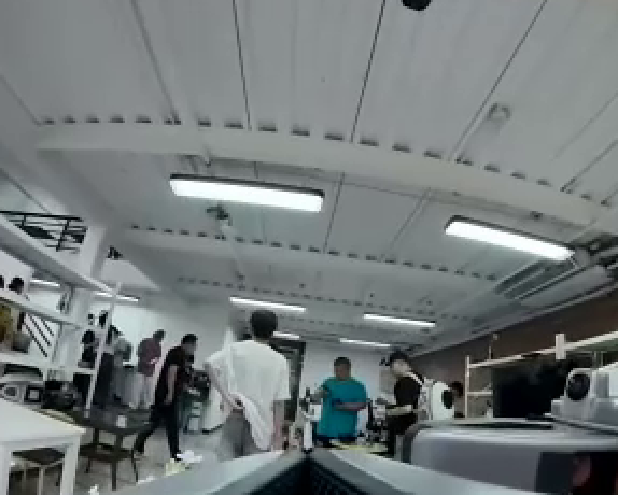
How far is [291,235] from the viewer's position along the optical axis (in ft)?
12.73

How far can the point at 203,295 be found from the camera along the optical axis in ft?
16.13

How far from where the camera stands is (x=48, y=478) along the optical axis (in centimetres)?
205.1

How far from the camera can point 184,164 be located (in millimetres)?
2829

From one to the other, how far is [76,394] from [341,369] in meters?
2.98

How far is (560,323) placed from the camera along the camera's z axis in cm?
370.6

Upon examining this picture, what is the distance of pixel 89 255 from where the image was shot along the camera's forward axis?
3.46 m

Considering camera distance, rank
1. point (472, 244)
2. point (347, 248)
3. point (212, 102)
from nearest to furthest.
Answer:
point (212, 102)
point (472, 244)
point (347, 248)

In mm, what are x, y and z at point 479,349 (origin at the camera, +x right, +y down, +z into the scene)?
(2865, 1654, 4888)

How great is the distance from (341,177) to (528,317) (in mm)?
3889

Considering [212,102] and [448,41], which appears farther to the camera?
[212,102]

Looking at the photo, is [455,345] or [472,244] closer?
[472,244]

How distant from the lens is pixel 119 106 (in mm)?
2213

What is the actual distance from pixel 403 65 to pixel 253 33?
0.85 m

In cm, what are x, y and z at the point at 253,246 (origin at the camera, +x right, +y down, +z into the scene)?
(-71.6, -2.1, 414.2)

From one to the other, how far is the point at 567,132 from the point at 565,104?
26.4 cm

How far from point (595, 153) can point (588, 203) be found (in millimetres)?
633

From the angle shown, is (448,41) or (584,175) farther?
(584,175)

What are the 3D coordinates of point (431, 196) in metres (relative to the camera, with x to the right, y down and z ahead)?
(1.081, -0.465, 2.803)

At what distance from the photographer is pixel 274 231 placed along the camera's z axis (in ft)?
12.62

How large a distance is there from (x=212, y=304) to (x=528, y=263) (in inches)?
175.52

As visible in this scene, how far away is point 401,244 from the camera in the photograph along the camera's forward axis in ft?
12.07

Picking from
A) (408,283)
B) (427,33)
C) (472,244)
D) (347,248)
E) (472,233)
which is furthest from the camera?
(408,283)
